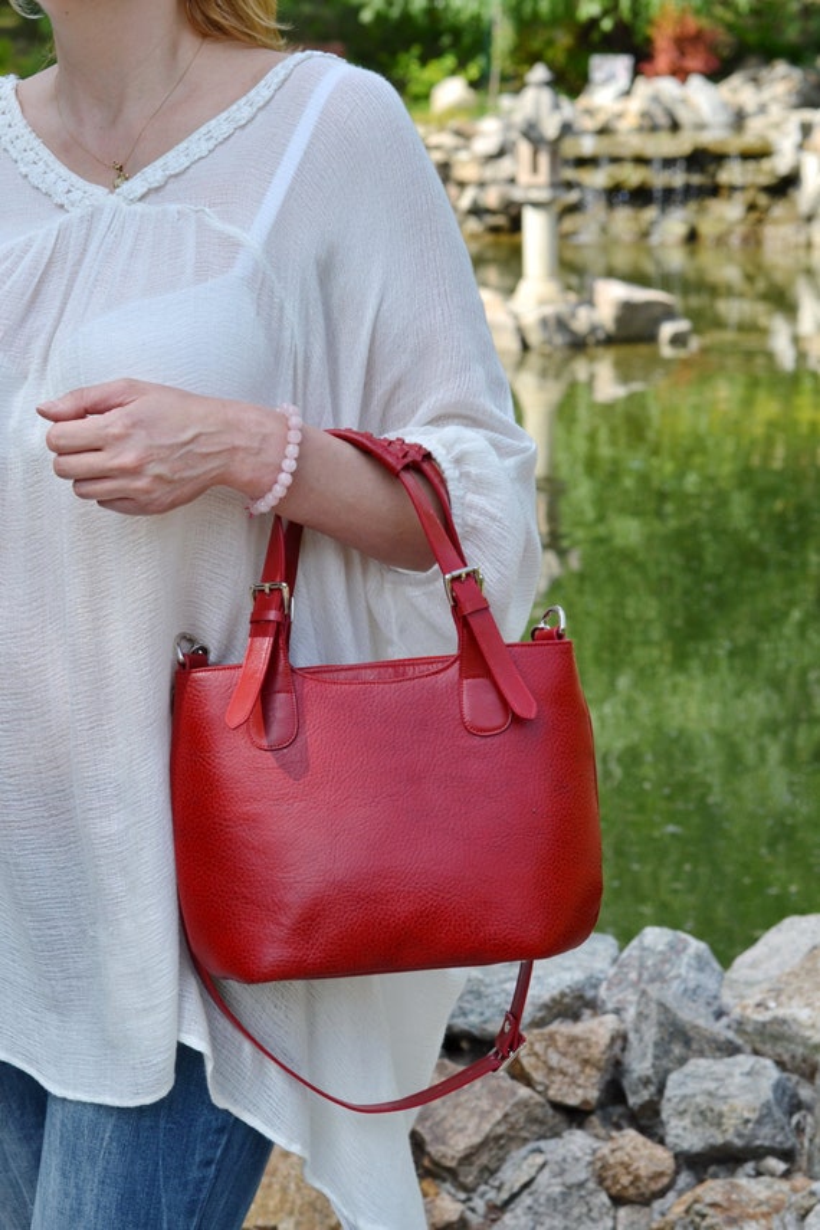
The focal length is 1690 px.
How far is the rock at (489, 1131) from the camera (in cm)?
221.3
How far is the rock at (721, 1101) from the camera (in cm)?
216.8
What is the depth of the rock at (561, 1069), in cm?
230.7
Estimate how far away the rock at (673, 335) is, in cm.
828.9
